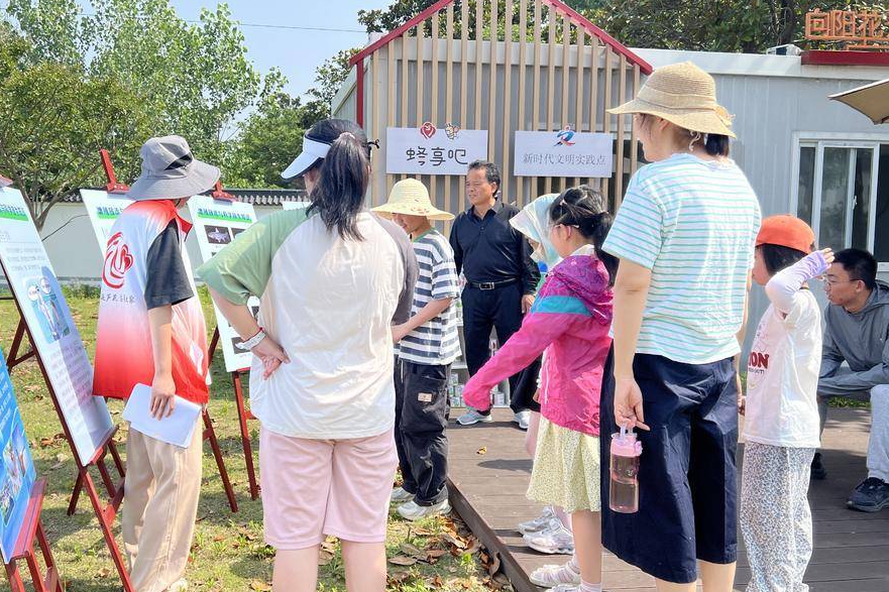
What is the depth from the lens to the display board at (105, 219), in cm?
433.2
